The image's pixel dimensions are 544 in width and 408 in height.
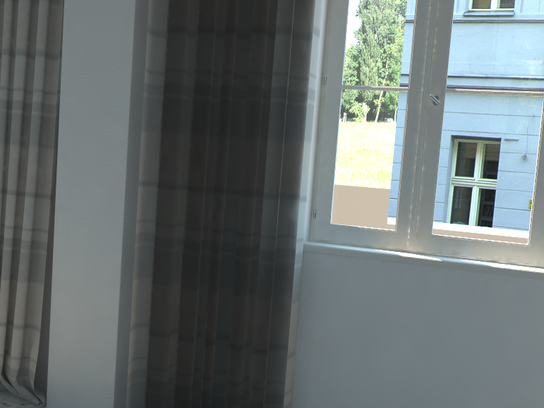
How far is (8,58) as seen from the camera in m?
3.07

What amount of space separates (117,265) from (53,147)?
636 millimetres

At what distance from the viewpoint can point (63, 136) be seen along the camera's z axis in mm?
2945

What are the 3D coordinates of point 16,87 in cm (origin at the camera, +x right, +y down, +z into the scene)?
(-121, -55, 303)

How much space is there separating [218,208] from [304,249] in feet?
1.33

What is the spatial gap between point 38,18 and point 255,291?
5.35 ft

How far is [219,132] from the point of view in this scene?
2662 millimetres

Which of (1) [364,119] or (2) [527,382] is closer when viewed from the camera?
(2) [527,382]

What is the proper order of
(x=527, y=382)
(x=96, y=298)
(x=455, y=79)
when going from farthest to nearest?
1. (x=96, y=298)
2. (x=455, y=79)
3. (x=527, y=382)

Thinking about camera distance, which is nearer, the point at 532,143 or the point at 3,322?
the point at 532,143

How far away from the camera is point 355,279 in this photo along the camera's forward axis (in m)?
2.61

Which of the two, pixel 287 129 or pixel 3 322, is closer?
pixel 287 129

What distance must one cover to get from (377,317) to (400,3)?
1.31 metres

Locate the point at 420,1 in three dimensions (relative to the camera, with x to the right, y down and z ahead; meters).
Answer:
(0.61, -0.83, 2.58)

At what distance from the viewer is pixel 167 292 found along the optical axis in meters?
2.77

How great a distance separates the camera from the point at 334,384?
266 centimetres

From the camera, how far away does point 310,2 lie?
2.63 metres

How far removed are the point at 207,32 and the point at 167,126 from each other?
0.43 m

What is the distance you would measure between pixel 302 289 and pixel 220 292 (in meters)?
0.37

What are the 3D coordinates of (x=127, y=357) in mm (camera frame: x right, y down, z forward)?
(-685, 728, 2978)

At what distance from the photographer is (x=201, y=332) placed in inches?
111

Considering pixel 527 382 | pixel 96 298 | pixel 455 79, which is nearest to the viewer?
pixel 527 382

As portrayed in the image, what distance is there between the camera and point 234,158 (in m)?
2.76
